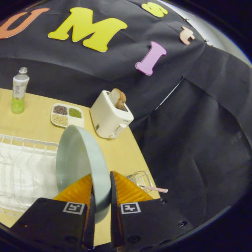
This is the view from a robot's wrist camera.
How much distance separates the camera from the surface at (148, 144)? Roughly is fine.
About 1.00 m.

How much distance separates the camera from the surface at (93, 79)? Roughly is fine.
About 0.61 m.

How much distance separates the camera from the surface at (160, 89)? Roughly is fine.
About 0.88 m.

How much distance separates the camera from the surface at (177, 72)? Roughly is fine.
About 0.80 m.

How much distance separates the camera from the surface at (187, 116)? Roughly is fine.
About 0.80 m.

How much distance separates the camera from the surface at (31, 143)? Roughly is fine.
About 0.29 m.

